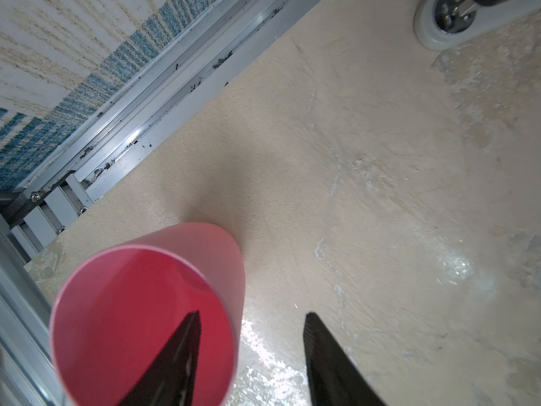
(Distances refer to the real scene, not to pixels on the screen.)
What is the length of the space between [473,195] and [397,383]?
153mm

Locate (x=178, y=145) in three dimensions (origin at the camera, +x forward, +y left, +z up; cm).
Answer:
(18.2, 7.7, 4.4)

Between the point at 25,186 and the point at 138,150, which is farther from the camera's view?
the point at 25,186

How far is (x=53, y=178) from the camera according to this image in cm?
22.2

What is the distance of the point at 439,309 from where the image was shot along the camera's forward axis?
19.4 cm

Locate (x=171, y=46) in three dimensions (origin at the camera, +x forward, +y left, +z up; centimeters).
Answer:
(21.0, 9.6, 14.2)

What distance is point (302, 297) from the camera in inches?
7.59

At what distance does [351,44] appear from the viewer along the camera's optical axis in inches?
6.91

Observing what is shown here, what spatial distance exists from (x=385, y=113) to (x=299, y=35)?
8.7 cm

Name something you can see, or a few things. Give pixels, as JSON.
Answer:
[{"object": "cup", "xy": [149, 316]}]

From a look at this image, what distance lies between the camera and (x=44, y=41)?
13.9 centimetres

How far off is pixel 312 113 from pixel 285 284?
0.430ft

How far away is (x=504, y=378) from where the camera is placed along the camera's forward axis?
0.652ft

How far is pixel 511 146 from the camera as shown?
18.3 centimetres

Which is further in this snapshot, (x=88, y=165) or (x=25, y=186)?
(x=25, y=186)

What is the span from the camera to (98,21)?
154mm

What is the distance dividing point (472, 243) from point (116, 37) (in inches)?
12.67

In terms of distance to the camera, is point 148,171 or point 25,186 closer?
point 148,171
